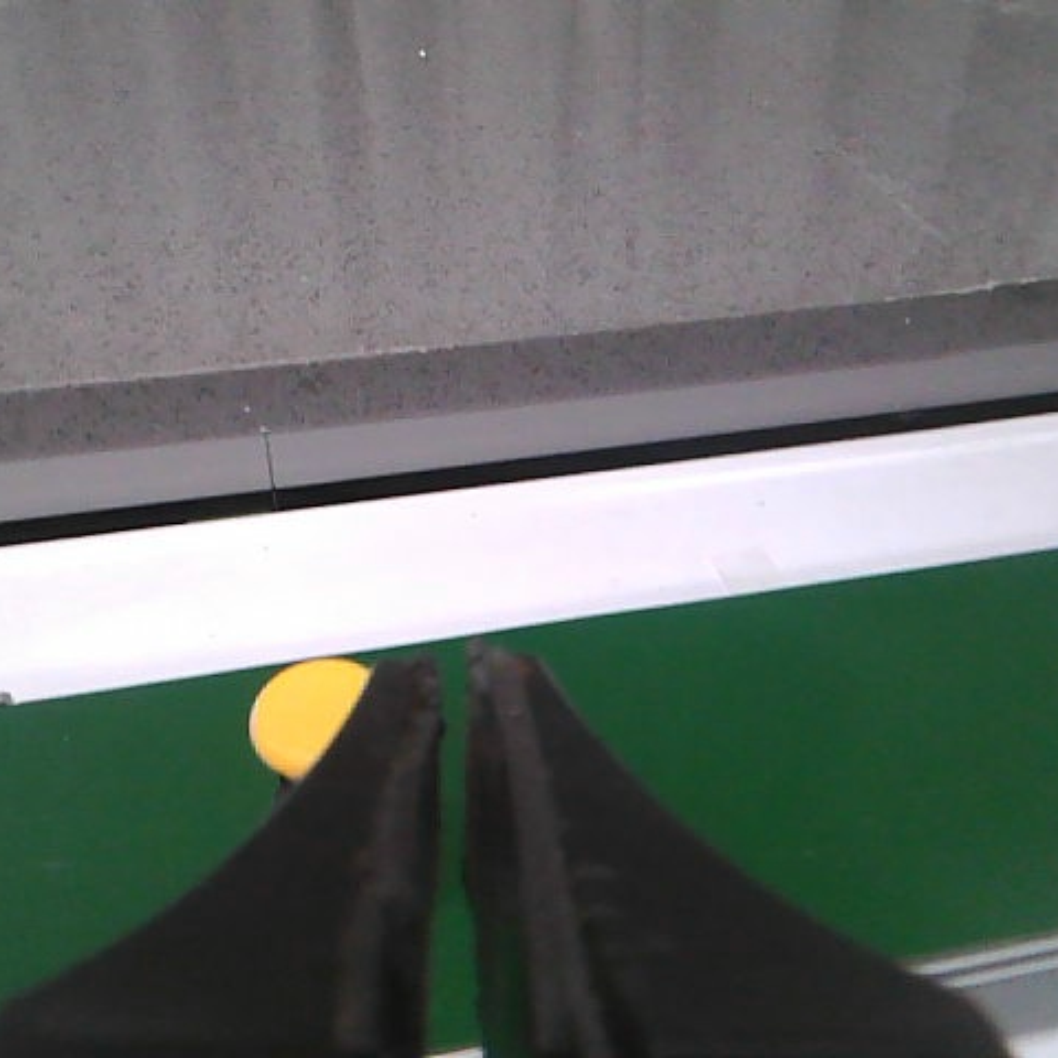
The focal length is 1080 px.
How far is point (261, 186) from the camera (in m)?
0.66
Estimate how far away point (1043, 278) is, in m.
0.56
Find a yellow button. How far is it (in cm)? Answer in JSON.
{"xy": [303, 706], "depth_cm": 34.2}
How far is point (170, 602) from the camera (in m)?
0.52
